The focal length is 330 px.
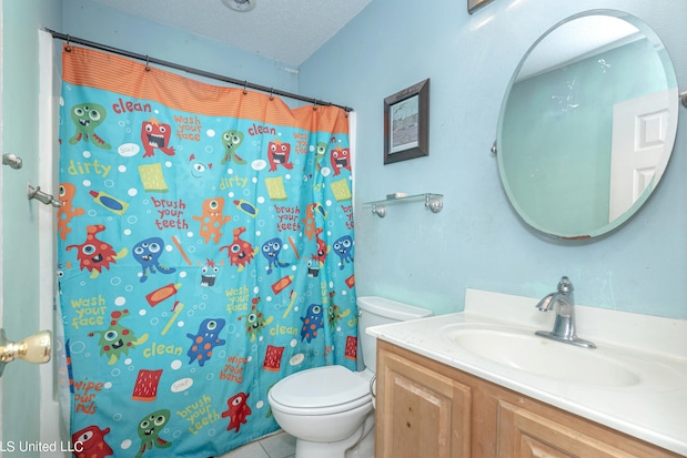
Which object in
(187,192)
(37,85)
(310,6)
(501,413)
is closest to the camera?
(501,413)

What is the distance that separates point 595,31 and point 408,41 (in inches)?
33.0

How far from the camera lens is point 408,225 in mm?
1615

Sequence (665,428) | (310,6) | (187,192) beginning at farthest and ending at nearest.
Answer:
1. (310,6)
2. (187,192)
3. (665,428)

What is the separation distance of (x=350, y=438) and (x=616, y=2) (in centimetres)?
182

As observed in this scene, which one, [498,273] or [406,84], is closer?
[498,273]

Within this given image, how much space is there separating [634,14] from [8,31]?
5.57 ft

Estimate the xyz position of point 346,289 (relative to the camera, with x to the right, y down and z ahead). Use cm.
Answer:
(2, 37, 196)

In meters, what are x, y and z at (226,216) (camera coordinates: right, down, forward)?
(-0.60, -0.06, 1.68)

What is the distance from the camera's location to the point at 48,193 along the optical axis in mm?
1258

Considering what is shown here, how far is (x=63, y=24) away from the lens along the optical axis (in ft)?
5.89

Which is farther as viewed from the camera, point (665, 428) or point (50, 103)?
point (50, 103)

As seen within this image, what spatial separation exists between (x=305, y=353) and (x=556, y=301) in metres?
1.36

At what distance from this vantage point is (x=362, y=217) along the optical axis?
1.94 metres

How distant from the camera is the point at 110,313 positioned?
1.42 metres

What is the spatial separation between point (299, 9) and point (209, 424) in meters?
2.31

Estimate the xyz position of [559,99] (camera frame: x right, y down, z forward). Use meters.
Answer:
(0.71, -0.43, 1.09)

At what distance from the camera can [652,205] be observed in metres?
0.89

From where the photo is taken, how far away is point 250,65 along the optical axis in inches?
93.8

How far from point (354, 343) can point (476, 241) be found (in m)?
1.01

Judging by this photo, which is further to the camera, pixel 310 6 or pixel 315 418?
pixel 310 6

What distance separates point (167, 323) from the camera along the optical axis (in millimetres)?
1531

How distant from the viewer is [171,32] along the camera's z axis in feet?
6.91
